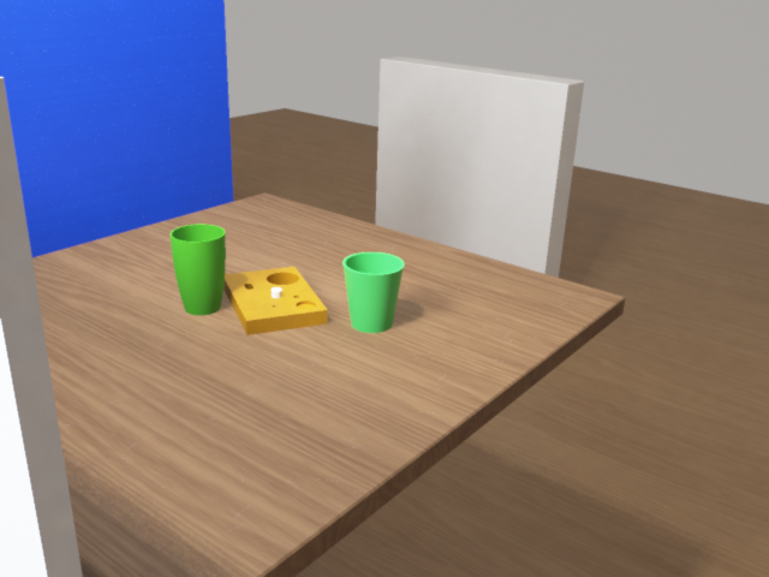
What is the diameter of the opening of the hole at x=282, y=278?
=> 5 cm
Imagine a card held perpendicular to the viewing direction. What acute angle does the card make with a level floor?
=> 67 degrees
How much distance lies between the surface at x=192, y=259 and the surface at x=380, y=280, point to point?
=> 24 cm
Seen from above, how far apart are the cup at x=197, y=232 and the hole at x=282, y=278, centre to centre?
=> 12 cm
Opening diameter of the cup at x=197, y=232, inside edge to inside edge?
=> 7 cm
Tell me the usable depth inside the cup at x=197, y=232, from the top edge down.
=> 10 cm
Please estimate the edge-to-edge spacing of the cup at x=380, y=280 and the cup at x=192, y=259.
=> 16 cm
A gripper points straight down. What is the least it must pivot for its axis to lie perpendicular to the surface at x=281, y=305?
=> 0 degrees
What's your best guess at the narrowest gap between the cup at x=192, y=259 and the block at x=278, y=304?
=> 1 cm
